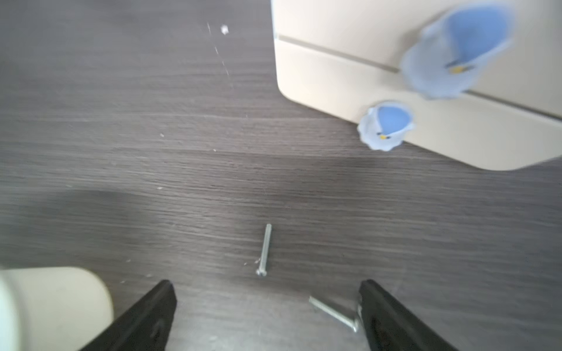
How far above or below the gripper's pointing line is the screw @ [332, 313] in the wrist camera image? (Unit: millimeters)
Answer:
Down 44 mm.
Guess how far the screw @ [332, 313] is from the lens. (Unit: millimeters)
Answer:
Approx. 129 mm.
